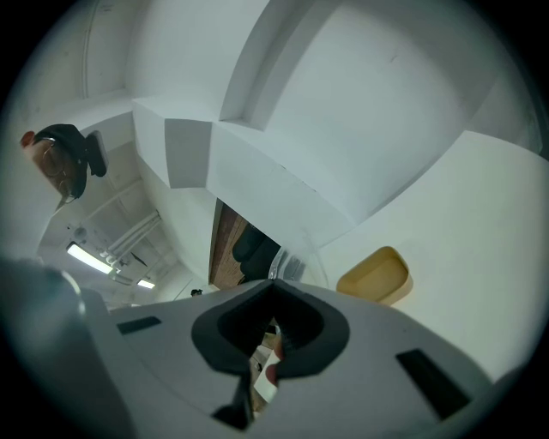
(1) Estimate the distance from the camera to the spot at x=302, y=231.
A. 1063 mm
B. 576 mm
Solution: B
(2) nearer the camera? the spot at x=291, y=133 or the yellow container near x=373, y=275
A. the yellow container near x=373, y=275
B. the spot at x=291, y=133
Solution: A
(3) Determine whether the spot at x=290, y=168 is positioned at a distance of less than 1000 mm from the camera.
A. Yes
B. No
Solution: A
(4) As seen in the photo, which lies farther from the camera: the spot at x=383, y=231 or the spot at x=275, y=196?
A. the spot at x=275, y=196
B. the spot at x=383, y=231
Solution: A
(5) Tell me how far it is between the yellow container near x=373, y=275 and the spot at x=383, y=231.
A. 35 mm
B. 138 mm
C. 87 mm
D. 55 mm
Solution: B
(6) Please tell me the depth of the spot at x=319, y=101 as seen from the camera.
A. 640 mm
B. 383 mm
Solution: B
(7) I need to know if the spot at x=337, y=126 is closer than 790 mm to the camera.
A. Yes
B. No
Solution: A
